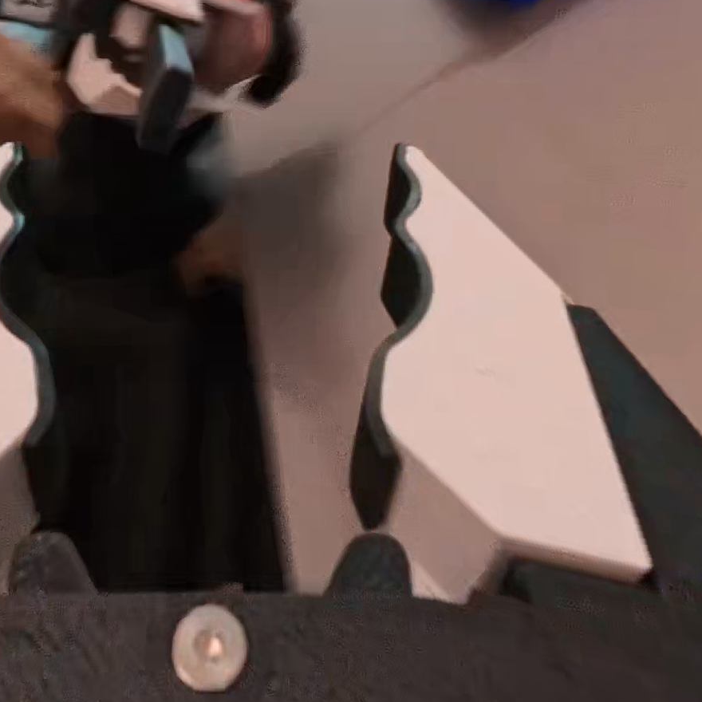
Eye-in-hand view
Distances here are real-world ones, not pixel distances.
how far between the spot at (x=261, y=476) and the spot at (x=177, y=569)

66 mm

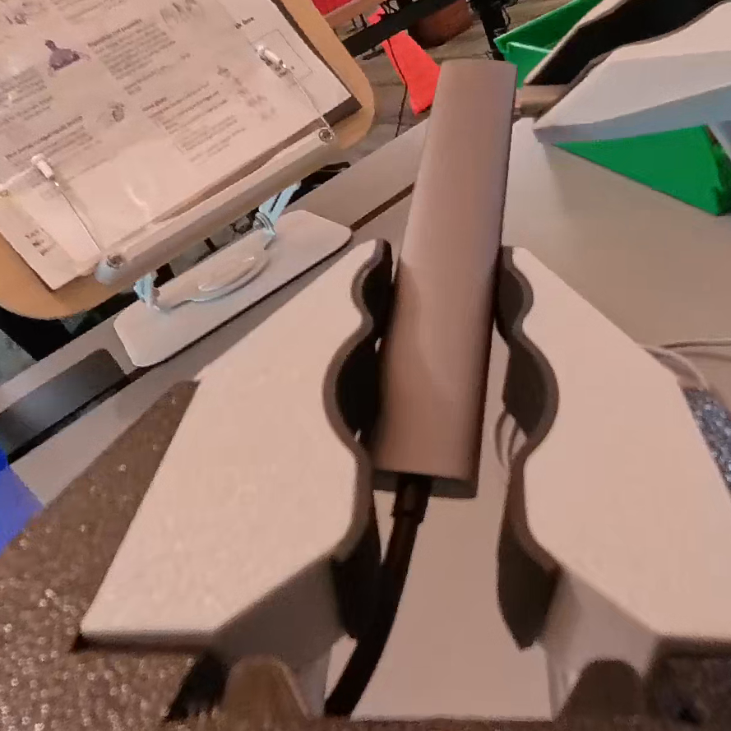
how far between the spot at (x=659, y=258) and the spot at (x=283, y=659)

385 mm

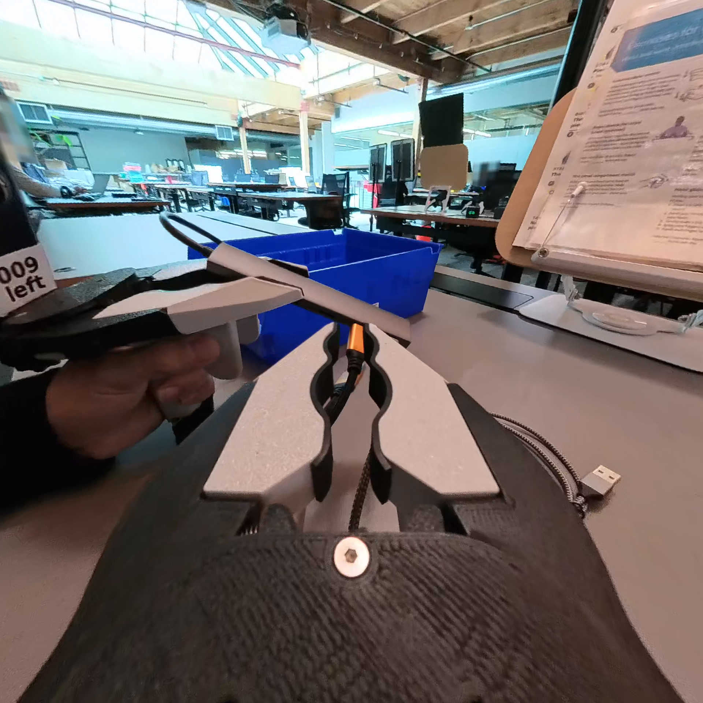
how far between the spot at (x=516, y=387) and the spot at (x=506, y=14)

7819 mm

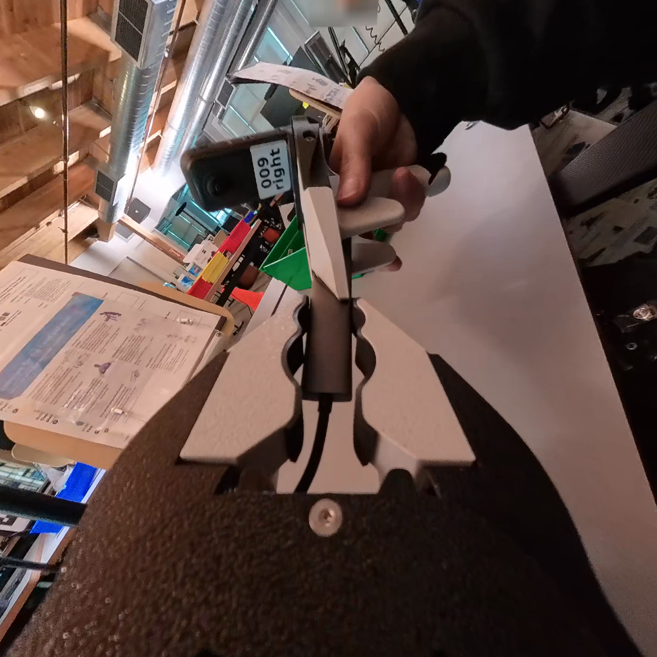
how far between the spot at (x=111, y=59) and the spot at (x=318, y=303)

5361 mm

